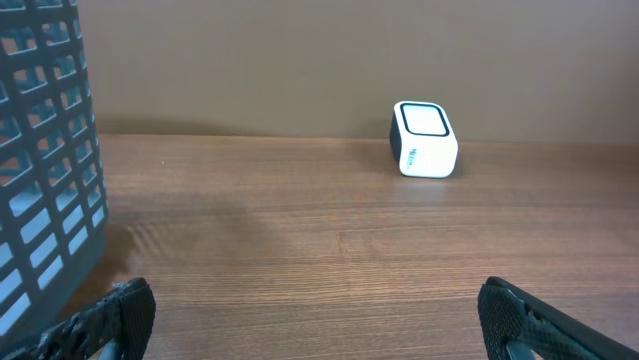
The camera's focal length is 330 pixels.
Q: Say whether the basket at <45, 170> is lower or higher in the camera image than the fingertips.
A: In the camera image, the basket at <45, 170> appears higher than the fingertips.
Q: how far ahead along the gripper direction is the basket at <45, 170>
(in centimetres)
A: Estimated 14.0 centimetres.
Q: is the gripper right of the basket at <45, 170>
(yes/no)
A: yes
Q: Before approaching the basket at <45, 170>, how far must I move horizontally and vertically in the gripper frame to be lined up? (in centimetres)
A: It's 19.8 centimetres to the left and 2.3 centimetres down in the gripper's frame.
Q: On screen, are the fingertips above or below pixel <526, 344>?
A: The fingertips appear above pixel <526, 344> in the photo.
